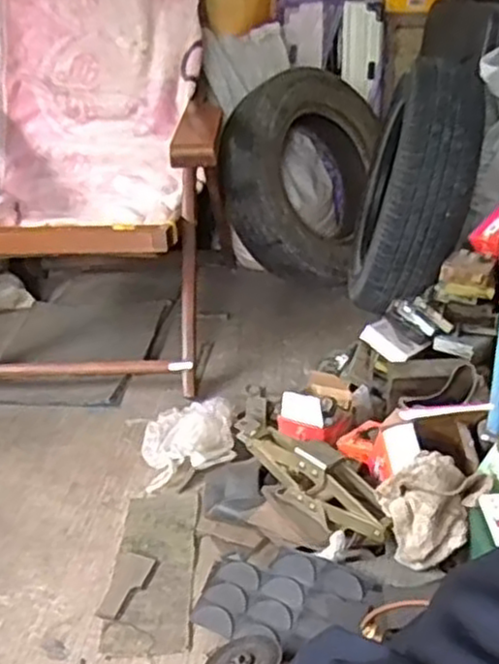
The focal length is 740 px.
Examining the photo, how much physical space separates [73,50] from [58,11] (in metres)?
0.075

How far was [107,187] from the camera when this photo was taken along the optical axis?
5.280ft

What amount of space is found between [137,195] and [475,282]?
729mm

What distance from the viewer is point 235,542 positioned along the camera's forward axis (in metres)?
1.062

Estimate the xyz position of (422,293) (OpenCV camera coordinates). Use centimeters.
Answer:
(33.1, -6.8, 140.7)

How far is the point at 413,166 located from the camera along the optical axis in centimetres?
140.1

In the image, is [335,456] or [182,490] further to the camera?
[182,490]

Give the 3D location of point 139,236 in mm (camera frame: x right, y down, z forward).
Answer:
(-189, -159, 1305)

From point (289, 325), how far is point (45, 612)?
976 mm

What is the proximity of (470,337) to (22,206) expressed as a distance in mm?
950

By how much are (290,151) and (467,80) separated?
1.977ft

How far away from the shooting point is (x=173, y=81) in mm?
1628

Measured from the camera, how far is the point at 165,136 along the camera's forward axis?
64.43 inches

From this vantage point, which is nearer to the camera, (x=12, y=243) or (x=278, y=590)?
(x=278, y=590)

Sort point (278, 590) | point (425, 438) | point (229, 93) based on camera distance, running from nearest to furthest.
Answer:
point (278, 590) → point (425, 438) → point (229, 93)

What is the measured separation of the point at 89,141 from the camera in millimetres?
1617

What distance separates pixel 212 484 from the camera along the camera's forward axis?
3.827 ft

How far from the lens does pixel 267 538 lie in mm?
1033

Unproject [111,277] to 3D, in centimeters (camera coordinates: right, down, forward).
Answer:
(-34.4, -13.0, 189.2)

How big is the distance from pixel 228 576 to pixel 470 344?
67.5 cm

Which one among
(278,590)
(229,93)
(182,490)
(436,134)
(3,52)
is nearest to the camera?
(278,590)

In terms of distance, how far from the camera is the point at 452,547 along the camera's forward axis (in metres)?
0.888

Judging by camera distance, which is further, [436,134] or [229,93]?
[229,93]
